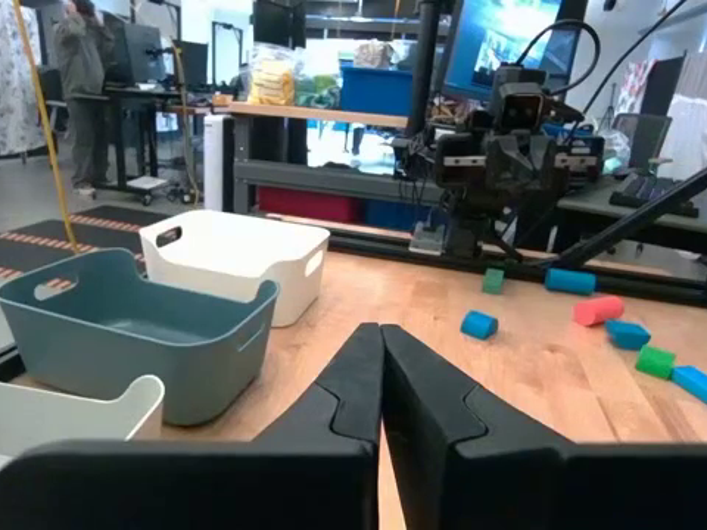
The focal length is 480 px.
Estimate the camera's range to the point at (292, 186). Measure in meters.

Approximately 2.532 m.

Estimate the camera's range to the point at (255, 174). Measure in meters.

Approximately 2.553 m.

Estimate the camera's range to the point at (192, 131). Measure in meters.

Approximately 4.525 m.

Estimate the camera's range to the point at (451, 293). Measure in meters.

Approximately 0.657 m.

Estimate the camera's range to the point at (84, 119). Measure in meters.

Approximately 4.085 m.

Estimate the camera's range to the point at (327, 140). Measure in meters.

Approximately 2.991 m.

